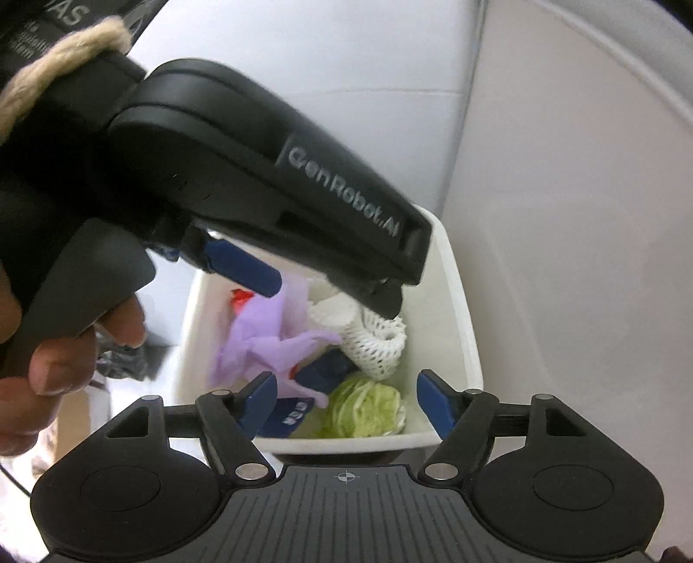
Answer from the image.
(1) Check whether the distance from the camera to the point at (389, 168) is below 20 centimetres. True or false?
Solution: false
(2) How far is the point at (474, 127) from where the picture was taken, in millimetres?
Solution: I'd estimate 213 millimetres.
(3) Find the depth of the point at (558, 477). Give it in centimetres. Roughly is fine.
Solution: It's 5 centimetres away.
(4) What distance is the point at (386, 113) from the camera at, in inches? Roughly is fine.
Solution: Close to 8 inches.
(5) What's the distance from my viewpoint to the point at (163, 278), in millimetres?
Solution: Maybe 397 millimetres.
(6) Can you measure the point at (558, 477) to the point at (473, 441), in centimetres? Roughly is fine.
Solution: It's about 2 centimetres.
